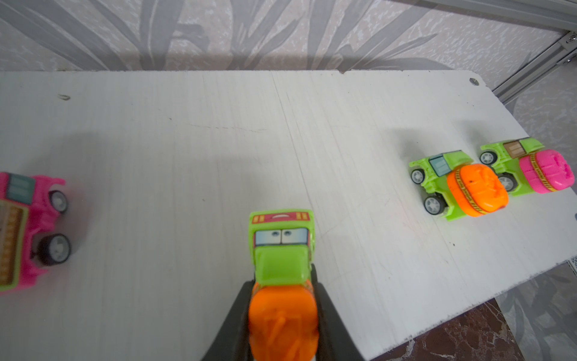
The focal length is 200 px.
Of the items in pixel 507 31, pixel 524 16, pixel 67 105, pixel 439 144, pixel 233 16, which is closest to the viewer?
pixel 67 105

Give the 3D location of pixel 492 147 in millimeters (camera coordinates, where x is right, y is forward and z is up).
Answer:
(177, 175, 26)

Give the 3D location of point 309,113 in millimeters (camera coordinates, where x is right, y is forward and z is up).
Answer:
(18, 166, 50)

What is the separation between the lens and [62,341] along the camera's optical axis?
0.084 metres

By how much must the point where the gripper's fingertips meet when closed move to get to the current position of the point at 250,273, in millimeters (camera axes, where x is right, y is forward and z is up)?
(-19, 15, 4)

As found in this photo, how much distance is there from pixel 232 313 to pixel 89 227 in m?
0.088

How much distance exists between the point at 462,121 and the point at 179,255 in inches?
10.59

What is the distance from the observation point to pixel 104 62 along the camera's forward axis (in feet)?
1.031

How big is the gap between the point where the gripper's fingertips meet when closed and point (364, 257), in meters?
0.058

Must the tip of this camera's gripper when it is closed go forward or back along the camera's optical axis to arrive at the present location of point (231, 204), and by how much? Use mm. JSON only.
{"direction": "forward", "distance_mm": 28}

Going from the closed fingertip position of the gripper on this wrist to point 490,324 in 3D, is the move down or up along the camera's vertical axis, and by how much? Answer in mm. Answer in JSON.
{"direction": "down", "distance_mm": 272}

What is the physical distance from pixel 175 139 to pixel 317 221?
10.5cm

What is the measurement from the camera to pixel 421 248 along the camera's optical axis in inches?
5.36

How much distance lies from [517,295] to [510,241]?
597 mm

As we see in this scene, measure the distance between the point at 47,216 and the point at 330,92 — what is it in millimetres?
194

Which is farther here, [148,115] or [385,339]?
[148,115]

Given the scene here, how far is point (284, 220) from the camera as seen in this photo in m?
0.083

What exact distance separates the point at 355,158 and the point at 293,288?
0.111m

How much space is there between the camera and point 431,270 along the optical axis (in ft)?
0.431

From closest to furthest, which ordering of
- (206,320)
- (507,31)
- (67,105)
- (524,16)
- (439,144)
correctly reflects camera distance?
(206,320), (67,105), (439,144), (524,16), (507,31)

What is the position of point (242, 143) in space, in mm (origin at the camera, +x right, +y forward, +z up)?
(-32, 142, 24)

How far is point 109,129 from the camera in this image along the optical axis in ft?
0.413

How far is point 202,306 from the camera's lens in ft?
0.324

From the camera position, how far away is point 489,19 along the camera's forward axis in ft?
1.171

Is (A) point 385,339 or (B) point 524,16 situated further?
(B) point 524,16

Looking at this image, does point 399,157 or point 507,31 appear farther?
point 507,31

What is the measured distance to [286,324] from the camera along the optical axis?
0.066 m
